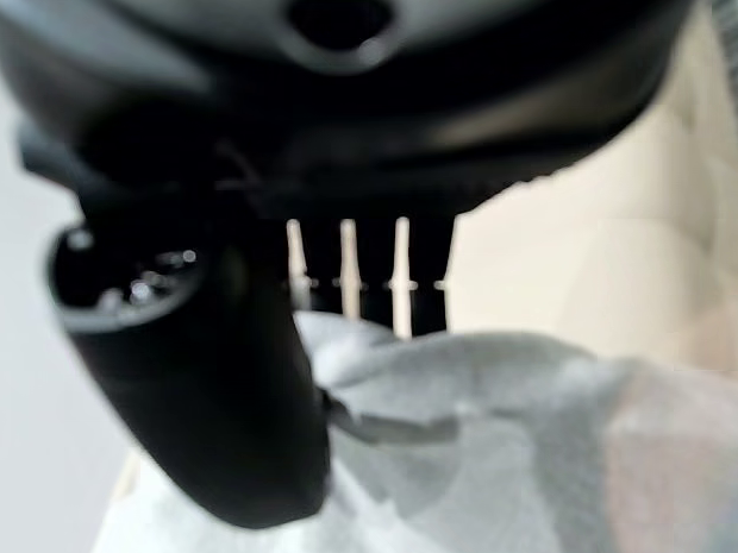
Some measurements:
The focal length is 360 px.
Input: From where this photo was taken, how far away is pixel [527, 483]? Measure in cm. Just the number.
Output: 10
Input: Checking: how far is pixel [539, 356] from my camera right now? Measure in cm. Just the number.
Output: 12
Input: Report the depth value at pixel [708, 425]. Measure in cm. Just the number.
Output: 11
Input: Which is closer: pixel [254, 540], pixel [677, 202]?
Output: pixel [254, 540]
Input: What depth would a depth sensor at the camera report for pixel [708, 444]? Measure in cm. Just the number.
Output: 11
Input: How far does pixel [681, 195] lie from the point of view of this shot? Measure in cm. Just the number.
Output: 34
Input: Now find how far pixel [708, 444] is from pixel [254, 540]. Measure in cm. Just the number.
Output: 15
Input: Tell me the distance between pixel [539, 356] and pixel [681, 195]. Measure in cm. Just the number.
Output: 35
